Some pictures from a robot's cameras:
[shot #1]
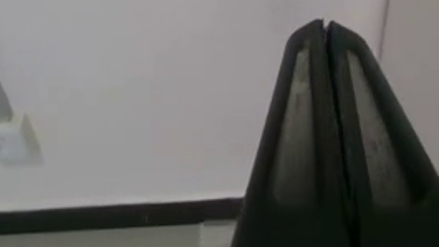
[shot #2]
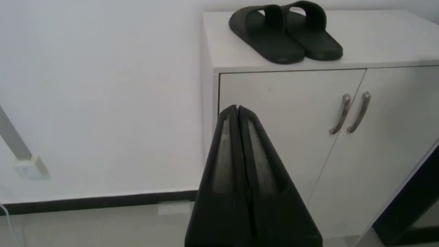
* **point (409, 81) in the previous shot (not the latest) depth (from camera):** 57.7 centimetres
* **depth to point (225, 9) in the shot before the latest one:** 64.8 centimetres
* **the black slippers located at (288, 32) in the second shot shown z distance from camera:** 42.4 centimetres
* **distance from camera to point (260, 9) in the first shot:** 64.7 centimetres
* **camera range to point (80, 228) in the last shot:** 86.0 centimetres
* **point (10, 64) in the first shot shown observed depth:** 70.5 centimetres
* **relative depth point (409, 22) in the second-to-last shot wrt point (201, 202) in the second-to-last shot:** -34.6 centimetres
